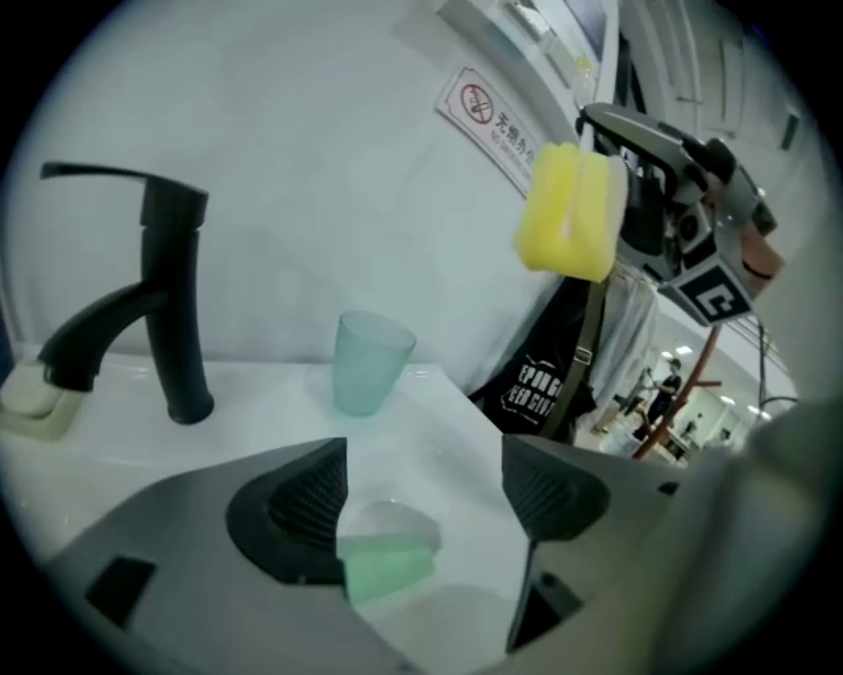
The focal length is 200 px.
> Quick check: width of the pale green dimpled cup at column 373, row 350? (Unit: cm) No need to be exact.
From the image, the width of the pale green dimpled cup at column 373, row 350 is estimated at 7 cm.
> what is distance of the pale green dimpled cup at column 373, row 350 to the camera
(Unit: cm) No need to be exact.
The camera is separated from the pale green dimpled cup at column 373, row 350 by 17 cm.
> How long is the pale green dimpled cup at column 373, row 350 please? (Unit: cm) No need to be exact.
Based on the photo, the length of the pale green dimpled cup at column 373, row 350 is estimated at 12 cm.
